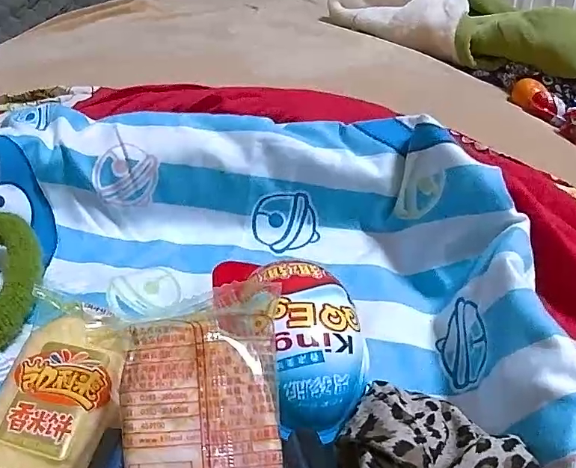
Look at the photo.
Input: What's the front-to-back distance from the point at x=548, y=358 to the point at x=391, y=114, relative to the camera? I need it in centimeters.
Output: 17.5 centimeters
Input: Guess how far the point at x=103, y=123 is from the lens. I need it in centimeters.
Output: 24.2 centimeters
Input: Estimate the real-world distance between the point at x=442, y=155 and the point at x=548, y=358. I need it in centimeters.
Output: 10.6 centimeters
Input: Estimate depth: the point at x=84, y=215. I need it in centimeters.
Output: 23.5 centimeters
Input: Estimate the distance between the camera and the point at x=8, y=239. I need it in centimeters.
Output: 19.4 centimeters
